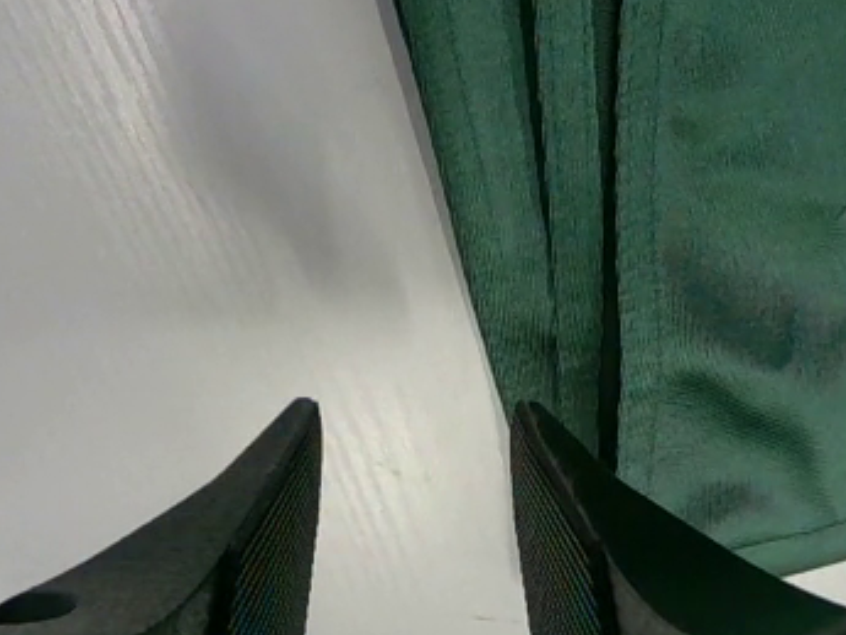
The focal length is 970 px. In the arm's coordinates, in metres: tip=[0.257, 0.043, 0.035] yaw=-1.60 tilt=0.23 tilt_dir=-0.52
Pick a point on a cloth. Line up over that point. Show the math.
Cloth: at (837, 236)
Spot straight below the gripper: (396, 311)
Gap right in the image ≈ 0.078 m
Gap up in the image ≈ 0.012 m
Image right, in the arm's axes = (cos(yaw), sin(yaw)) = (cos(-1.60), sin(-1.60)) = (-0.029, -1.000)
Image up, in the arm's axes = (-sin(yaw), cos(yaw)) = (1.000, -0.029)
Move = gap right × image right + gap up × image up = 0.078 × (-0.029, -1.000) + 0.012 × (1.000, -0.029) = (0.010, -0.078) m
Goal = tip + move = (0.257, 0.043) + (0.010, -0.078) = (0.267, -0.035) m
Length of the move = √(0.010² + (-0.078)²) = 0.079 m
Lined up before the move (within 0.02 m)? 0.079 ≥ 0.02, so no
